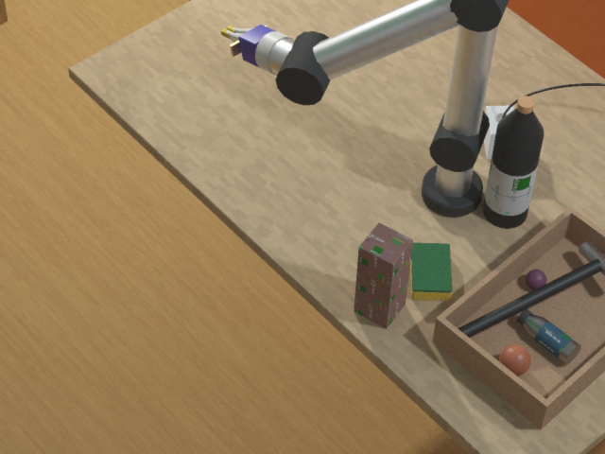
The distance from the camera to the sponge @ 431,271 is 9.6ft.
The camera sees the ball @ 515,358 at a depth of 9.1ft.
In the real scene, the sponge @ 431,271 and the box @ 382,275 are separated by 0.6ft, point to point.
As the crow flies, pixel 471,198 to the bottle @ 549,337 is 1.2ft.
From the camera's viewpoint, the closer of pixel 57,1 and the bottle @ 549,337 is the bottle @ 549,337.
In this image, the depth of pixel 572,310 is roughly 9.5ft.
